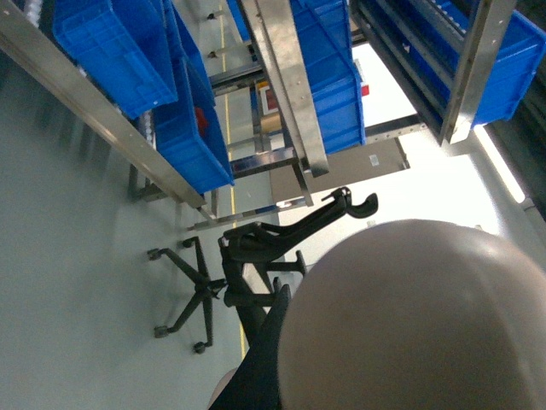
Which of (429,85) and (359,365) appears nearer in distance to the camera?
(359,365)

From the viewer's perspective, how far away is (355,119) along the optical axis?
4.183ft

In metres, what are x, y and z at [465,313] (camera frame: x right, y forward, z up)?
(0.034, 0.063, -0.018)

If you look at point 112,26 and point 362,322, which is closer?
point 362,322

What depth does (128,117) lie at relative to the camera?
1214 millimetres

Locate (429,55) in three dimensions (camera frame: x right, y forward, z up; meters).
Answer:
(0.576, 1.318, 0.621)

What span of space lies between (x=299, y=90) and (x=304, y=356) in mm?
1059

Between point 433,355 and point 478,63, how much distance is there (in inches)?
48.76

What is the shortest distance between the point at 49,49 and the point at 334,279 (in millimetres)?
1060

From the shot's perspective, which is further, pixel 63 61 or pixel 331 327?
pixel 63 61

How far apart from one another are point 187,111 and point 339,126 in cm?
57.6

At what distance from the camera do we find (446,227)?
0.08 m

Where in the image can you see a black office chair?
(200, 285)

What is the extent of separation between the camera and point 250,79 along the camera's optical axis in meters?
1.93

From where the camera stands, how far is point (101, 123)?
1.06 metres

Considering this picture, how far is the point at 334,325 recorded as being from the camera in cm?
7.0

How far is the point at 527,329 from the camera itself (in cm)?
6.0

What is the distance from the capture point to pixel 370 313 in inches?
2.68
